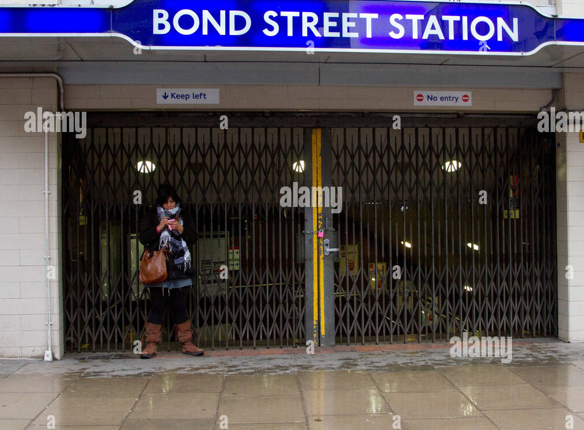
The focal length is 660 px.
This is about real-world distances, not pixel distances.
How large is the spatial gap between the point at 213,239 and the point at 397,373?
287 centimetres

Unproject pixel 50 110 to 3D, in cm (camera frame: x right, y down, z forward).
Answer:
(-272, -118, 755)

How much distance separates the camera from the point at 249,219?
8418 mm

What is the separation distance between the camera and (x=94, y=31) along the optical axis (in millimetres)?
6191

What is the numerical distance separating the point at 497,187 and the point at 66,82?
5.42 m

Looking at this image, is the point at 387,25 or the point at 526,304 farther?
the point at 526,304

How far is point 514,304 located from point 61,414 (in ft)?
18.3

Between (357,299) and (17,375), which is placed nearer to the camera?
(17,375)

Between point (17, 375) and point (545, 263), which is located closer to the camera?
point (17, 375)

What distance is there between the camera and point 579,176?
7995 millimetres

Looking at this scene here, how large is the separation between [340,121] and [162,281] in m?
2.85

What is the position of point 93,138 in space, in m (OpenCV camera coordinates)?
(-2.38, -0.92, 8.00)

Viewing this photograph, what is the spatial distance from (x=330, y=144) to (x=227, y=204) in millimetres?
1463

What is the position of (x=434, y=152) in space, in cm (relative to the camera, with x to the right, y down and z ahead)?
(181, -79, 832)

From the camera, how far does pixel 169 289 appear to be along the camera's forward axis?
772 cm

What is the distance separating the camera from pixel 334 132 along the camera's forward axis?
8.45 metres

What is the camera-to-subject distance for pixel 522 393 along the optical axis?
240 inches

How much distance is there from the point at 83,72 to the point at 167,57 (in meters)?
1.18

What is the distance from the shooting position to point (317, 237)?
808 cm

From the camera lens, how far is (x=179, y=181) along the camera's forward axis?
8113 mm

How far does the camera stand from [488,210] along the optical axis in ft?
28.2
